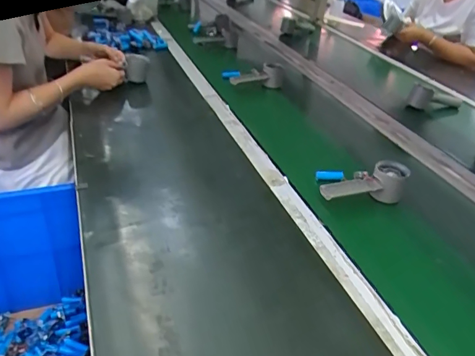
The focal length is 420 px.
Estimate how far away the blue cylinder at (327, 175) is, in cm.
77.0
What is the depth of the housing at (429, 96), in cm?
115.3
